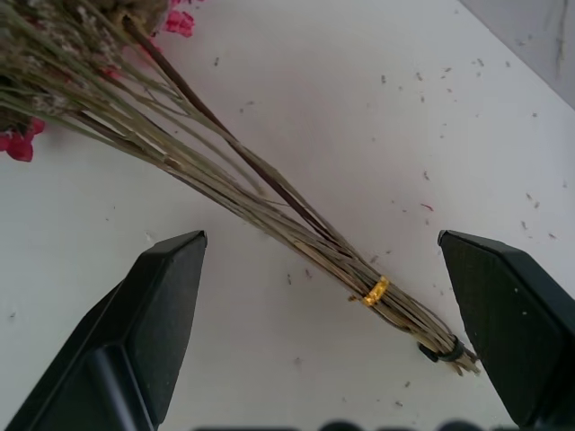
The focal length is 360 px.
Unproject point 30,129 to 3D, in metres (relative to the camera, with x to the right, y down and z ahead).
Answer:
(-0.076, -0.026, 0.103)

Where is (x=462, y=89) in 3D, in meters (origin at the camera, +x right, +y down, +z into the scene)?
(0.083, -0.061, 0.166)

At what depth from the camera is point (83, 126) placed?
0.355 feet

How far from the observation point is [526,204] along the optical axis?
16.8 centimetres

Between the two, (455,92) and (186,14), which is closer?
(186,14)

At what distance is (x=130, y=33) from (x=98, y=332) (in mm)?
90

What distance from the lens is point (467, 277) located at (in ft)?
0.291

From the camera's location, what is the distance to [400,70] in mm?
155

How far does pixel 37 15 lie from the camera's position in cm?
9.1

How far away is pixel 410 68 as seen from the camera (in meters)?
0.157

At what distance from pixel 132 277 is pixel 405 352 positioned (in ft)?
0.364

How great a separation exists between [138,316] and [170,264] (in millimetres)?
15

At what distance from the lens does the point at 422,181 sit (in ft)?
0.498

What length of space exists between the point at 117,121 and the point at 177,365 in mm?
70

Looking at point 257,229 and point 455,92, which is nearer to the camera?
point 257,229

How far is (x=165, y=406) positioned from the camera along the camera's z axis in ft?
0.238

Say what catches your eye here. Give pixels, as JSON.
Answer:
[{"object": "dried tan grass bouquet", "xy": [270, 192]}]

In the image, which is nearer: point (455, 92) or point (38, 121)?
point (38, 121)
